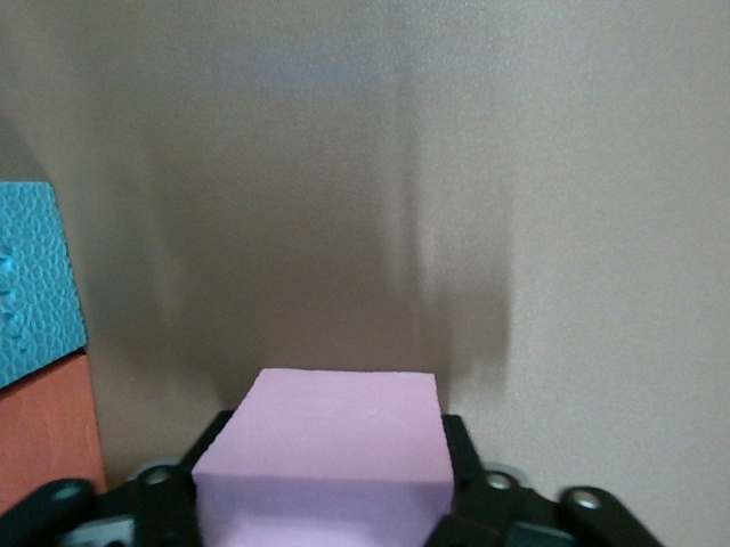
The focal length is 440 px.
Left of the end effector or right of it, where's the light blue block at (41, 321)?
left
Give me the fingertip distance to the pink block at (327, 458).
around 5.5 cm
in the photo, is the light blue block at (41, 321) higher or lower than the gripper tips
higher
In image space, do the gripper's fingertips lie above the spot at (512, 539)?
yes
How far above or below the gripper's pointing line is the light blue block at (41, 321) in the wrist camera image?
up by 5.0 cm
